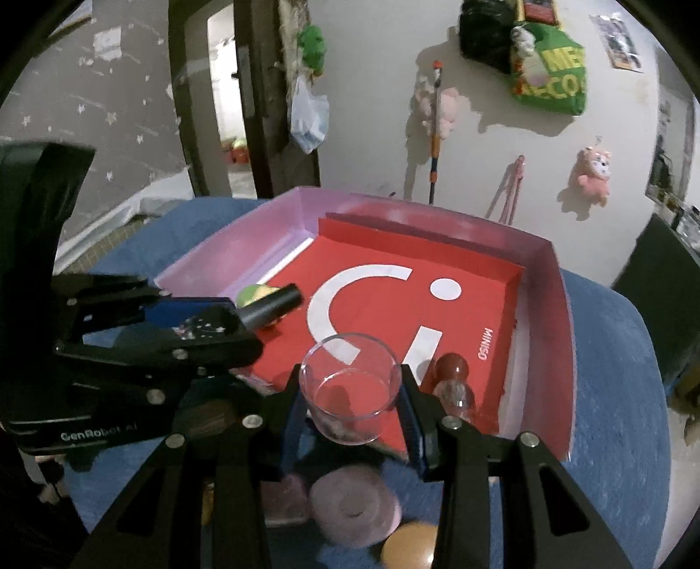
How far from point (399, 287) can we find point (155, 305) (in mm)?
221

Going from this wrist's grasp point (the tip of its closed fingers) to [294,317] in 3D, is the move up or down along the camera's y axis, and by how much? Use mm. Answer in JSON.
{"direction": "up", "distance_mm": 23}

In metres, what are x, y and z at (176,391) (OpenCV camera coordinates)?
(-0.067, 0.034, 0.084)

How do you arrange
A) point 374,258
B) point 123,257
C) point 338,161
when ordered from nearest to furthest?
1. point 374,258
2. point 123,257
3. point 338,161

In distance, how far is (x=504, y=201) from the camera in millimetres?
1048

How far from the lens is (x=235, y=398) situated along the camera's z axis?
0.187 metres

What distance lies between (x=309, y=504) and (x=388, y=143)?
4.578 feet

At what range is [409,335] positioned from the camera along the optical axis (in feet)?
0.745

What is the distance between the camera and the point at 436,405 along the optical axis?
0.088m

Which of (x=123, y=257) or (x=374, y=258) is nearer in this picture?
(x=374, y=258)

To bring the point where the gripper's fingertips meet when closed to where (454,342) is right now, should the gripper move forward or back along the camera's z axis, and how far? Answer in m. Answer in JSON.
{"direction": "forward", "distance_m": 0.088}

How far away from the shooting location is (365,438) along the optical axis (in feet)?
0.362

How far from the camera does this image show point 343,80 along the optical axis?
100.3 centimetres

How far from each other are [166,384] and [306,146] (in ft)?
3.123

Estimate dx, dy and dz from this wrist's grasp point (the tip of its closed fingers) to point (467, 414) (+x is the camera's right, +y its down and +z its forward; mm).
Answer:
(70, 31, 14)

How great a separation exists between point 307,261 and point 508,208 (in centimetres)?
114.1

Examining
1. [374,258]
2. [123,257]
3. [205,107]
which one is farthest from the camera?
[205,107]

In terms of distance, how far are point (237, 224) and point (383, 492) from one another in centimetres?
27.8

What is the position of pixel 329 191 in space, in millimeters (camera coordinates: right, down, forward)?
(-26, -140, 313)

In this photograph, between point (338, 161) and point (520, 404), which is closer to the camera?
point (520, 404)

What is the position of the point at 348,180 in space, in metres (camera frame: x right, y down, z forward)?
(-0.013, -0.701, 1.408)

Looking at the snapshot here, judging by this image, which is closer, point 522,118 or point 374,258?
point 374,258

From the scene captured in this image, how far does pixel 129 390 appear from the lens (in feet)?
0.218

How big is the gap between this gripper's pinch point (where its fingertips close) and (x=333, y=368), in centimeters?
1.1

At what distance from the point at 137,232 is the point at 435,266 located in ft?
2.096

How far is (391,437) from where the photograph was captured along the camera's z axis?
162 mm

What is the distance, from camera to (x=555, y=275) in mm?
183
